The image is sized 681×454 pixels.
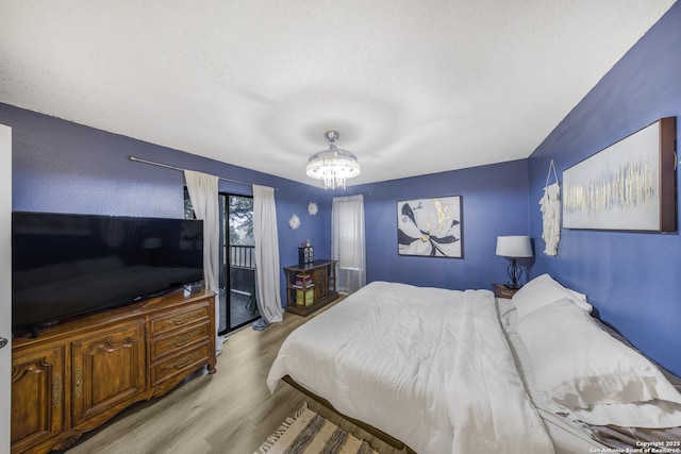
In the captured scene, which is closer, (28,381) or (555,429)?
(555,429)

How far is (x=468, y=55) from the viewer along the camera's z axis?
1.18m

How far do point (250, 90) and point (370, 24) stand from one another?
0.88 metres

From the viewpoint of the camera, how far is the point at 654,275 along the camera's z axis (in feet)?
3.53

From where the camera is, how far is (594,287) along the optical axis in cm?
154

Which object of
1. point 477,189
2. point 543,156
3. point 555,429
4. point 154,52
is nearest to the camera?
point 555,429

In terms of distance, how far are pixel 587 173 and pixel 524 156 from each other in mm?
1648

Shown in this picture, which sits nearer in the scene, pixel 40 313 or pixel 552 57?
pixel 552 57

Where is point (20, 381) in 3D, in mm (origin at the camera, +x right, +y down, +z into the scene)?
(-1884, 909, 1267)

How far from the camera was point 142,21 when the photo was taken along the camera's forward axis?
976mm

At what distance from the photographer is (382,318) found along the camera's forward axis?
205cm

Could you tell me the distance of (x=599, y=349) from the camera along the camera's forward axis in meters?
1.02

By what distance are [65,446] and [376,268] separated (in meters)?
3.80

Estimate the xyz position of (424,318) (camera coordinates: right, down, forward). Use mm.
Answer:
(783, 858, 2016)

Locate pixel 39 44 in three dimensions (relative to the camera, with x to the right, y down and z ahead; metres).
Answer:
(-1.51, -0.92, 1.08)

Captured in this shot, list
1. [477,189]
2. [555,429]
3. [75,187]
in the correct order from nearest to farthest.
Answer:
[555,429] → [75,187] → [477,189]

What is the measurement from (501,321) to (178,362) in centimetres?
292

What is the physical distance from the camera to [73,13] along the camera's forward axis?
931 mm

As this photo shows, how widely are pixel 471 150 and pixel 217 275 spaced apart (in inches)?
139

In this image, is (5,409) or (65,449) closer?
(5,409)

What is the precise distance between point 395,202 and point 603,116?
2.70 m

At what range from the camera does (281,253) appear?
378cm

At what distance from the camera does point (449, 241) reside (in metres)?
3.50
